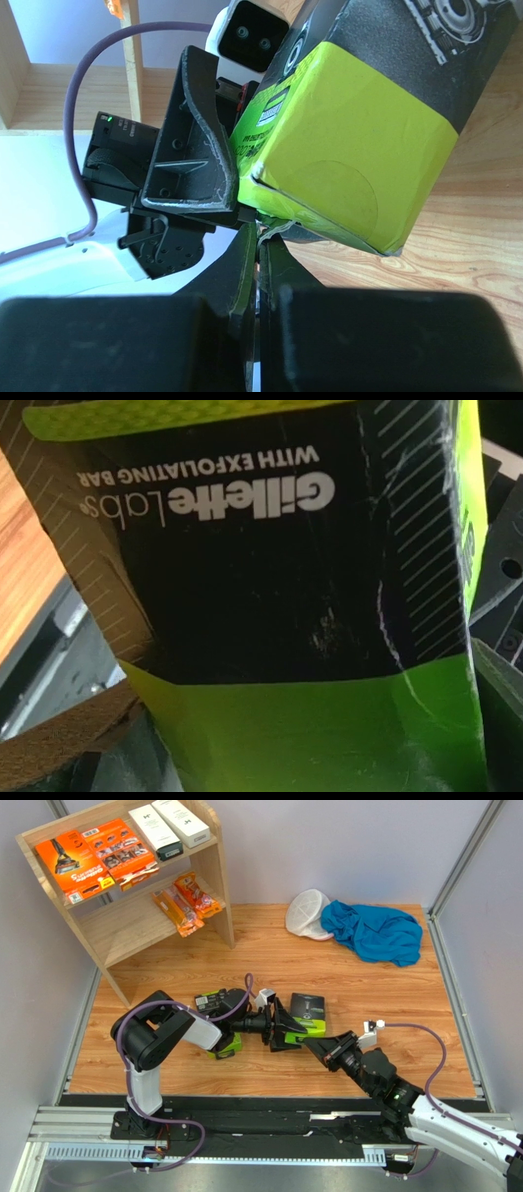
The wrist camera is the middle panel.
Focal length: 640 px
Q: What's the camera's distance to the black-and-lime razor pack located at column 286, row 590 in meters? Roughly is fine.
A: Close to 0.08 m.
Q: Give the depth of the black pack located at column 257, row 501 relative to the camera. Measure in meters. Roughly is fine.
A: Roughly 0.07 m from the viewpoint.
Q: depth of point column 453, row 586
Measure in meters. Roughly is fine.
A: 0.08 m or so.
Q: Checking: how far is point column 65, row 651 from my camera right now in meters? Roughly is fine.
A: Roughly 0.33 m from the viewpoint.
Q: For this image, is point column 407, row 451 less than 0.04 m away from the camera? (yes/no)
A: no
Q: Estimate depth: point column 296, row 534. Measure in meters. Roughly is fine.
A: The camera is 0.07 m from point column 296, row 534.
